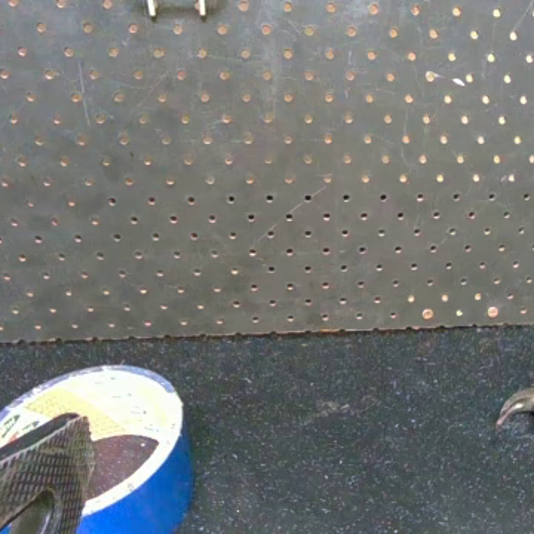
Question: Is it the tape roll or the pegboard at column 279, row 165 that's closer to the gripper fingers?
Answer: tape roll

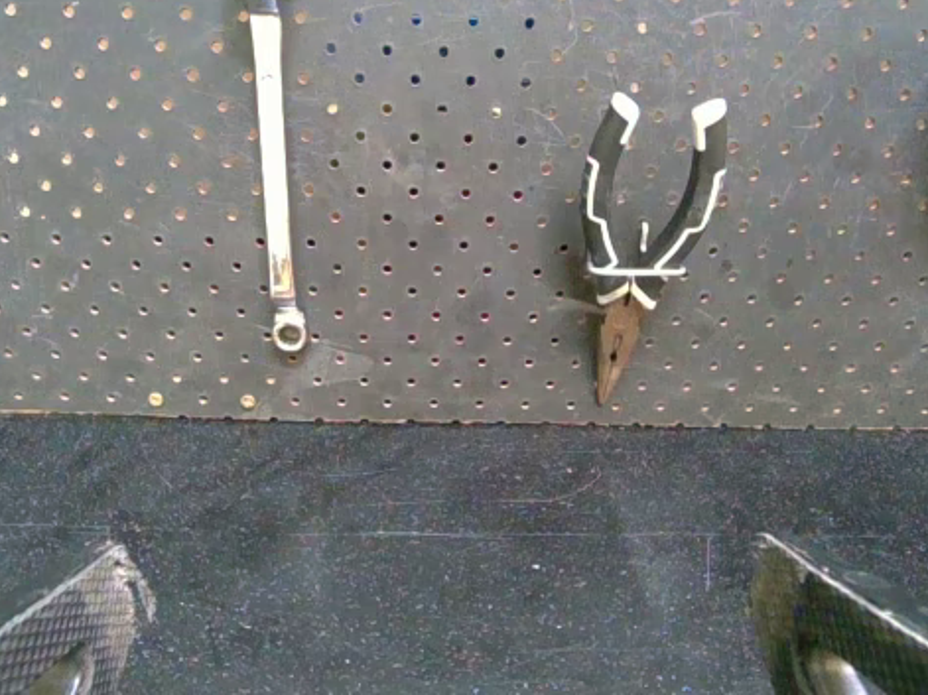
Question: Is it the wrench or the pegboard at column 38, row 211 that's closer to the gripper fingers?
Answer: wrench

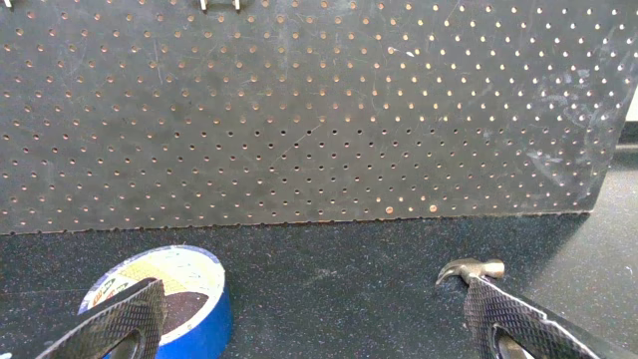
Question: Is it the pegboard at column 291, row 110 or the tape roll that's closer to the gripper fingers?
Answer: tape roll

